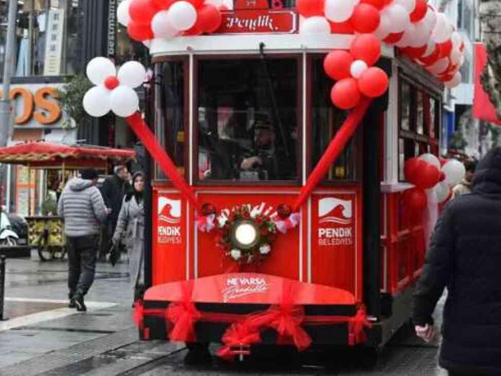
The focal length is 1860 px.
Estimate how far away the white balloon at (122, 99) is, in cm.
1572.6
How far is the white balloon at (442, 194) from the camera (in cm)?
2039.7
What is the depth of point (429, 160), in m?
18.81
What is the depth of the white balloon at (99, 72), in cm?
1606.9
